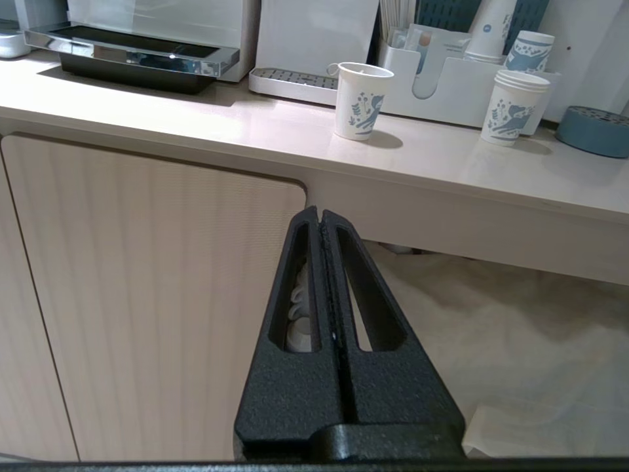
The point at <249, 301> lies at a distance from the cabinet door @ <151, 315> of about 17.0 centimeters.
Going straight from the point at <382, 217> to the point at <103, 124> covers 37.0 centimeters.
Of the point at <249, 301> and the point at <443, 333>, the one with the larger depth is the point at <443, 333>.
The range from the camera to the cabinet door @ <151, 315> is 67.8 centimeters.
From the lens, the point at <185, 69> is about 61.1 centimeters away.
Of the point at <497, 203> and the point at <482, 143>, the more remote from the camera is the point at <482, 143>.
